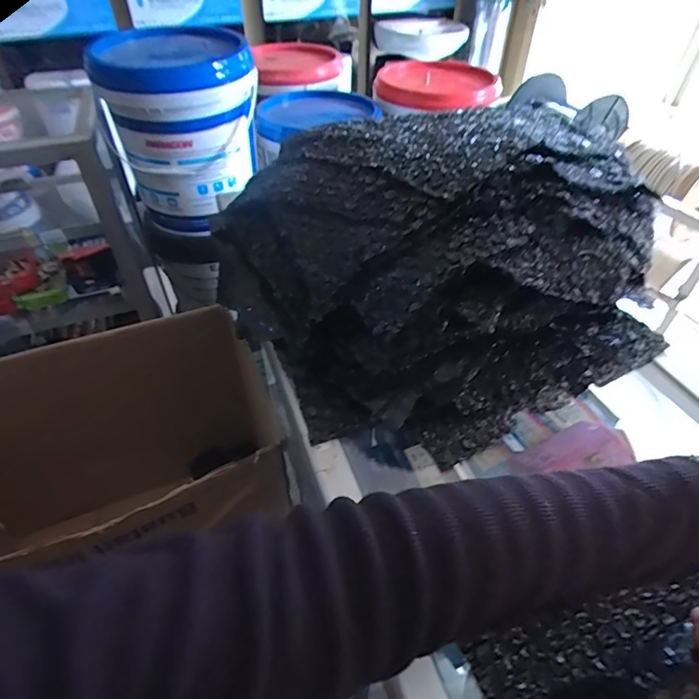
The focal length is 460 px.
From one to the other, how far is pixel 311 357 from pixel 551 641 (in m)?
0.28

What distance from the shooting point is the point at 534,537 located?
8.90 inches

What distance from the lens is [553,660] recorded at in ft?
0.93

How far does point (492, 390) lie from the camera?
43.2 cm

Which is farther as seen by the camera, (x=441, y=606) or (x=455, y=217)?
(x=455, y=217)

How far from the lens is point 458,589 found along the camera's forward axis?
218mm

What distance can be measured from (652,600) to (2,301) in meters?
1.45

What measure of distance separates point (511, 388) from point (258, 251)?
290 millimetres

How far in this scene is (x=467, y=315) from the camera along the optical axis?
0.37 meters

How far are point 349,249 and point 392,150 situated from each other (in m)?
0.13

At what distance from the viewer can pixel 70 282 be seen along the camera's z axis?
127.6cm

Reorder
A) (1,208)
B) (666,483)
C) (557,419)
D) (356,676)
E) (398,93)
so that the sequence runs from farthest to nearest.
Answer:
1. (1,208)
2. (398,93)
3. (557,419)
4. (666,483)
5. (356,676)

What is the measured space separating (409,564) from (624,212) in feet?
1.33

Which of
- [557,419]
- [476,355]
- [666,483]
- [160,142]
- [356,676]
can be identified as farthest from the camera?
[160,142]

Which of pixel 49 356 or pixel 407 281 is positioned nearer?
pixel 407 281

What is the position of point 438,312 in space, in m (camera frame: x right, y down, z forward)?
(0.073, -0.031, 0.377)

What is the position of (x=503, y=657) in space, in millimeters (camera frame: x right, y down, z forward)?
(96, 193, 286)

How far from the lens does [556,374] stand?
0.45m

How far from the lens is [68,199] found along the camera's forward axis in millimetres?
1784

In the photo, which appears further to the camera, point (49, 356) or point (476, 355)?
point (49, 356)

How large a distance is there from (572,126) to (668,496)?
44.3 centimetres

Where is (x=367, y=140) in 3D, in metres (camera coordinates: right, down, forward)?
(0.019, -0.217, 0.476)

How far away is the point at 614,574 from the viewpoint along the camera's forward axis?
0.23 meters
